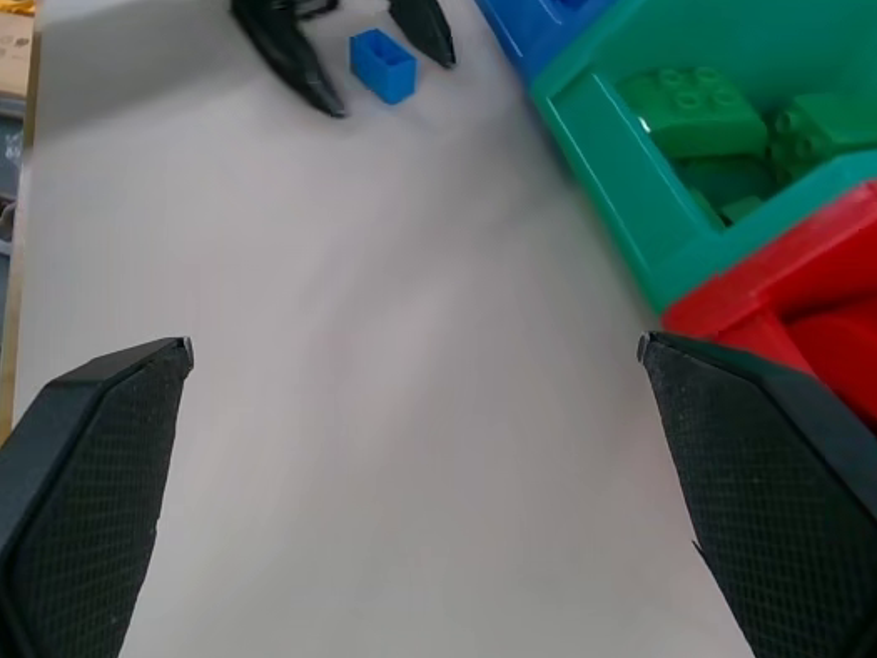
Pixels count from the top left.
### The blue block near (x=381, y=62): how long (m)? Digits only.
0.04

